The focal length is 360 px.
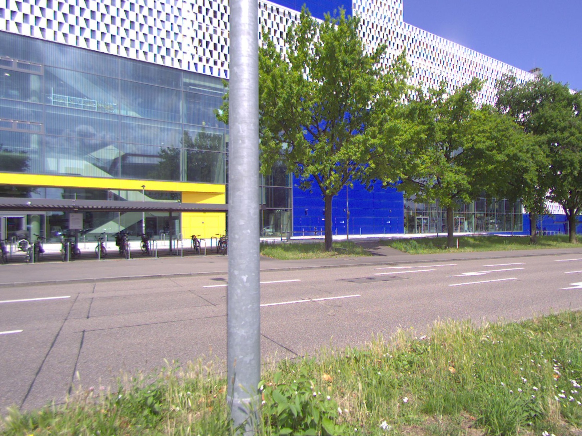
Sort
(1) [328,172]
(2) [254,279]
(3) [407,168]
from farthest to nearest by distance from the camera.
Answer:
1. (3) [407,168]
2. (1) [328,172]
3. (2) [254,279]

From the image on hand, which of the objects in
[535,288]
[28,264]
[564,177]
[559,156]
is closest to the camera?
[535,288]

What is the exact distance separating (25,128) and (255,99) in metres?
33.3

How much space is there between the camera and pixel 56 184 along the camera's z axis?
1183 inches

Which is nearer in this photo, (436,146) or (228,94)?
(228,94)

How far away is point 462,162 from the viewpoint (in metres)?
26.8

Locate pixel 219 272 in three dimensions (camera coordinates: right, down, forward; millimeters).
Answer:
(-2697, 1981, 13782)

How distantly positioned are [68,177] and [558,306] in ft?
107

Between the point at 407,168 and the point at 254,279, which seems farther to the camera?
the point at 407,168

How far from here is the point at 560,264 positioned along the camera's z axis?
46.8 feet

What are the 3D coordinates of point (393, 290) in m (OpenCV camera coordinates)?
(2.46, 1.68, 8.41)

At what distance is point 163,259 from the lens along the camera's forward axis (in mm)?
17033

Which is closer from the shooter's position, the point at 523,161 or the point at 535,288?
the point at 535,288

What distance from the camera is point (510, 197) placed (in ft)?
104

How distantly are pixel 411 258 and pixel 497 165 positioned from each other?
10547 millimetres

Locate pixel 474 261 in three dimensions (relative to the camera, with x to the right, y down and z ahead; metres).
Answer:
(9.22, 2.07, 17.36)

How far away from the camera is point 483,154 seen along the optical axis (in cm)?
2827

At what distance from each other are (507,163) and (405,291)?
22916 millimetres

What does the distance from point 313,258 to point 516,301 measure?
11.5 metres

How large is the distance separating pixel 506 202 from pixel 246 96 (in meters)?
36.4

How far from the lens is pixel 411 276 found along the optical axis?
36.7ft

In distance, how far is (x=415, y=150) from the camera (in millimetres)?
28083

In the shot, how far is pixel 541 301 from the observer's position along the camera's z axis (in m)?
6.65
